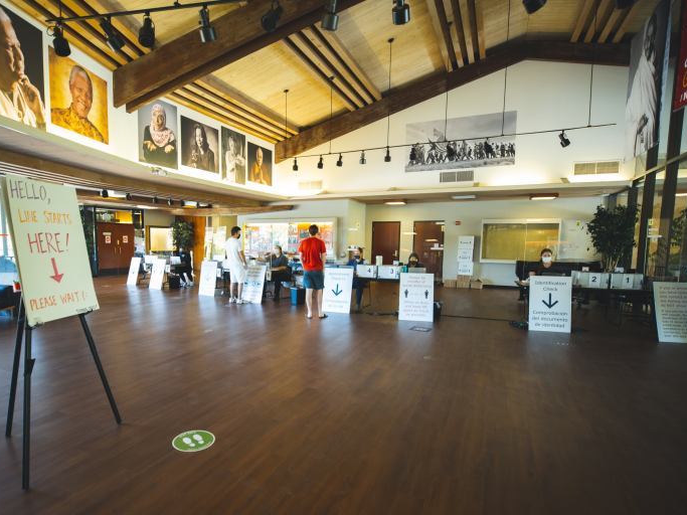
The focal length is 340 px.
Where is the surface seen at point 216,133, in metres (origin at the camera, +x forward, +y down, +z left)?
(9.99, -3.69, 3.79)

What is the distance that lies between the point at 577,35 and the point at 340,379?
35.8ft

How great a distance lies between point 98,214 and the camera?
43.7 ft

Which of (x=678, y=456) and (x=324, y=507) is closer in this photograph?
(x=324, y=507)

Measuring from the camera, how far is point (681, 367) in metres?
4.32

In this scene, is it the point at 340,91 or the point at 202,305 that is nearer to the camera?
the point at 202,305

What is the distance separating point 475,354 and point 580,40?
998 cm

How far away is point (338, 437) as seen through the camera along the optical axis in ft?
8.21

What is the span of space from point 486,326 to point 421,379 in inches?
121

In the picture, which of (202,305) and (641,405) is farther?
(202,305)

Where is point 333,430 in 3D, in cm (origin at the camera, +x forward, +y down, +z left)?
(260, 131, 8)

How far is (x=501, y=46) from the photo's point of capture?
10462mm

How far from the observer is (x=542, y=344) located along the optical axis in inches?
201

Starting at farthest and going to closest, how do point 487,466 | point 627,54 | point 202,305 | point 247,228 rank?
point 247,228
point 627,54
point 202,305
point 487,466

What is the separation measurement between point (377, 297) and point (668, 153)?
6575 millimetres

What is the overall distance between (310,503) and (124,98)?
26.9 feet

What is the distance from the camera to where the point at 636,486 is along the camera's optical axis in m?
2.10

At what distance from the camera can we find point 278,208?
12.8 metres

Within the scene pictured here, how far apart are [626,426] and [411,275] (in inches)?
155

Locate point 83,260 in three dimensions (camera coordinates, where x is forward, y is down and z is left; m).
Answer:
(2.45, 0.02, 1.94)

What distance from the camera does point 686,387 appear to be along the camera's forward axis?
12.1ft

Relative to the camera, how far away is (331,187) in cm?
1230

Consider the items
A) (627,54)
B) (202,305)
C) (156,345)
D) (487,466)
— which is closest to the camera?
(487,466)
